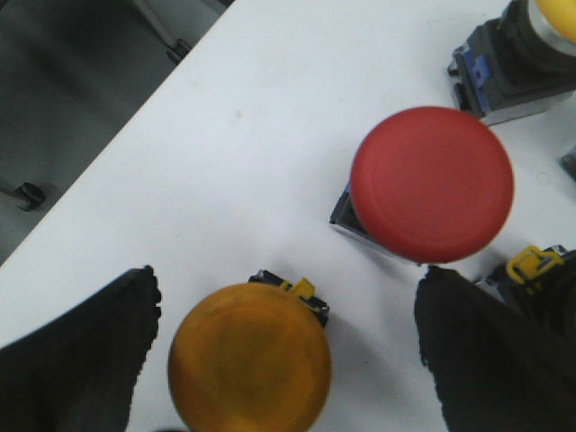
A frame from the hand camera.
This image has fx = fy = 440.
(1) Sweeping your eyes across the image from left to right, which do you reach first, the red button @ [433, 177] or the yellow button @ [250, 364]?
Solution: the yellow button
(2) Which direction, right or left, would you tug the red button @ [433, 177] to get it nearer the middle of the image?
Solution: left
